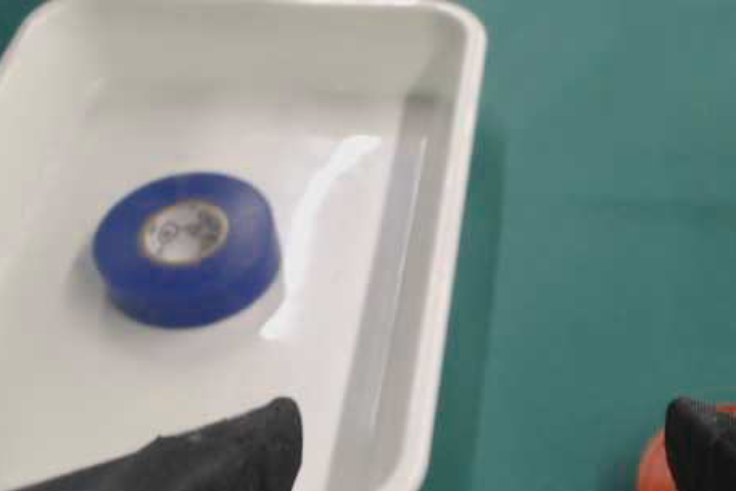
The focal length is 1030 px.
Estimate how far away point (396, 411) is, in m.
0.375
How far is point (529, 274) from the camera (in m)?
0.440
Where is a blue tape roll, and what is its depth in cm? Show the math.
Position in the image: (186, 250)
Edges: (100, 272), (274, 228)
Size in pixels = √((274 − 100)² + (272 − 228)²) = 179 px
Physical size ≈ 7.2 cm
Depth = focal length × physical size / size in pixels = 1030 × 7.2 / 179 = 41.4 cm
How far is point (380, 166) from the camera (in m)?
0.483
